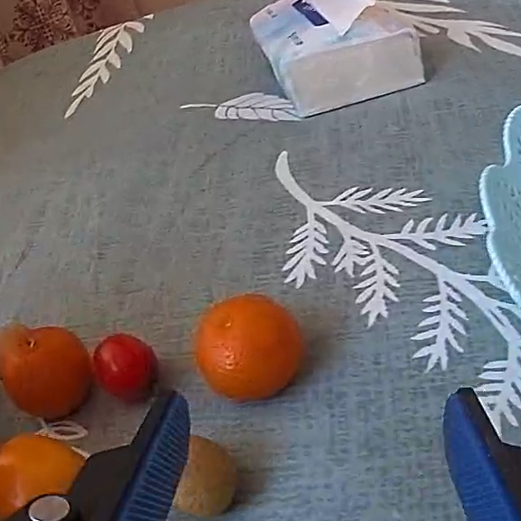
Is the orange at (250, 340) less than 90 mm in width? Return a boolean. true
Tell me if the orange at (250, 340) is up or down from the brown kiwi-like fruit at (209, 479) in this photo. up
